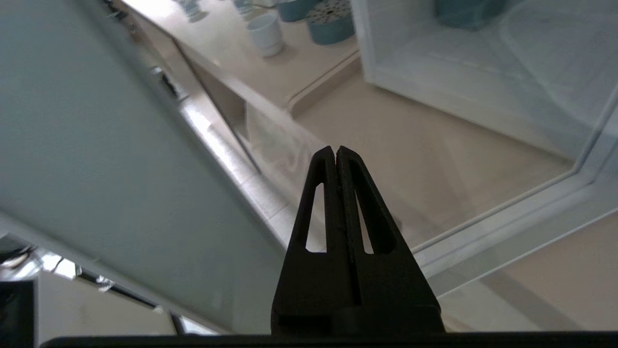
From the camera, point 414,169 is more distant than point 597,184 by 5.2 inches.
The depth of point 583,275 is 11.9 inches.
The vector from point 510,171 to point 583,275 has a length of 5.3 inches.
